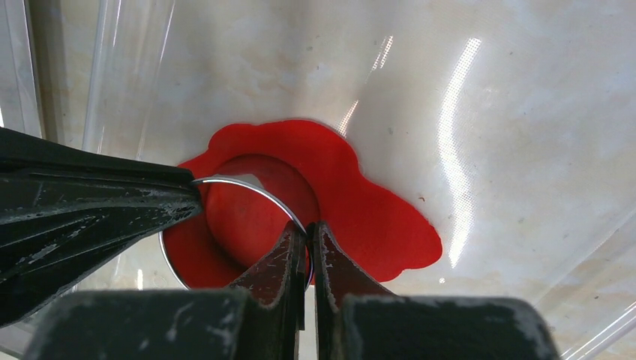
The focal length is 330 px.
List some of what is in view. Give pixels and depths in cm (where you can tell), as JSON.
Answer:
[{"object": "ring", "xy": [259, 189]}, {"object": "dough", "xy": [375, 217], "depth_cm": 15.3}, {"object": "wrapper", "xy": [247, 221], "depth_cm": 16.4}]

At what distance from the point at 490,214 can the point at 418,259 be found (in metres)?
0.039

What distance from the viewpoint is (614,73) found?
0.112 meters

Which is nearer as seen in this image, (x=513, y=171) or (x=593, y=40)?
(x=593, y=40)

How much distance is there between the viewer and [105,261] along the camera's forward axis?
0.413 feet

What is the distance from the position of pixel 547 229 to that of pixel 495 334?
0.442 feet

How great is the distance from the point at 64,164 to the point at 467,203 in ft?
0.498

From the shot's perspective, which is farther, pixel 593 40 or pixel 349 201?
pixel 349 201

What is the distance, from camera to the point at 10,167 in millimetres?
91

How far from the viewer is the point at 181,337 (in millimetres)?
31

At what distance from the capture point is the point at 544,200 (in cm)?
13.4

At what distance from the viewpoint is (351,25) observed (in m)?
0.126

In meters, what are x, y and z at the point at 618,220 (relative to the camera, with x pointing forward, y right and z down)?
(0.131, 0.122, 0.016)

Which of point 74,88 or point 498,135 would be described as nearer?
point 498,135

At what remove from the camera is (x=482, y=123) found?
129 millimetres

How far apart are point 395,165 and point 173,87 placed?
0.362ft

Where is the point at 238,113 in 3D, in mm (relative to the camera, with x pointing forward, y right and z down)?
(151, -37, -32)

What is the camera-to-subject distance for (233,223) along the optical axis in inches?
6.51
